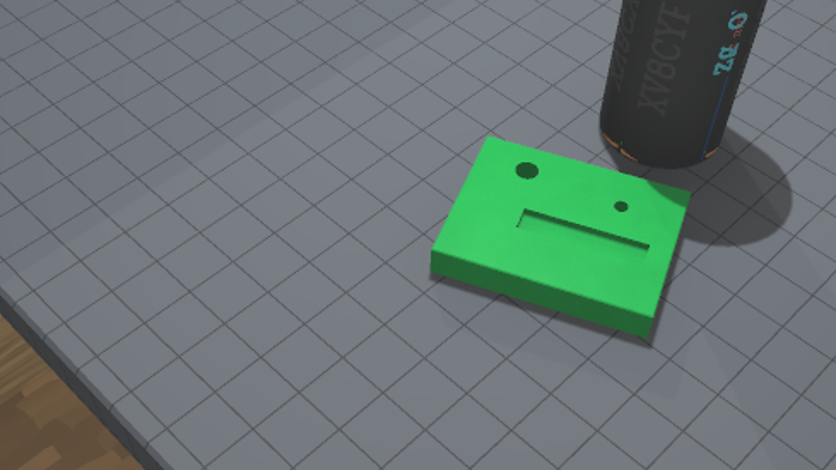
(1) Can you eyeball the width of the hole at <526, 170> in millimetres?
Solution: 10 millimetres.
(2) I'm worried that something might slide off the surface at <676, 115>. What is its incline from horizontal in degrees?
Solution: 90°.
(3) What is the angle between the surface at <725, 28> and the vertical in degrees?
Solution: 0°.
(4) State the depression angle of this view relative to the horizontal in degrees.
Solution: 49°.
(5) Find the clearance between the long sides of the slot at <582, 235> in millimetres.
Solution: 11 millimetres.
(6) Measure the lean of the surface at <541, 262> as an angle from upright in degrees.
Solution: 90°.
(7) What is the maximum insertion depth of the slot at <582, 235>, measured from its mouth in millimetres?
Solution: 3 millimetres.
